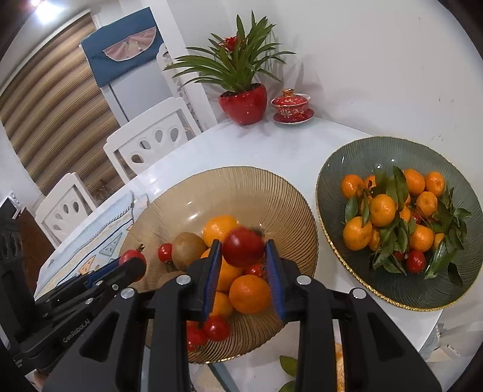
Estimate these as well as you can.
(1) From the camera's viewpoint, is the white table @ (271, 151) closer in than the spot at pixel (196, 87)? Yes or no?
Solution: yes
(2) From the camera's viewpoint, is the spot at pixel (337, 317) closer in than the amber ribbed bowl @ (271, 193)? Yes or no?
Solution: yes
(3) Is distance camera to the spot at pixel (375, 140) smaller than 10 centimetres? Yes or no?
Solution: no
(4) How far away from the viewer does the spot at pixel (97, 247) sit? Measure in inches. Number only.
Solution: 13.4
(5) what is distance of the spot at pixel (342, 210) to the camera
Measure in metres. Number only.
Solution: 0.224
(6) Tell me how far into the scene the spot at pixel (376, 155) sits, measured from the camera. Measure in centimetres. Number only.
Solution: 23.5
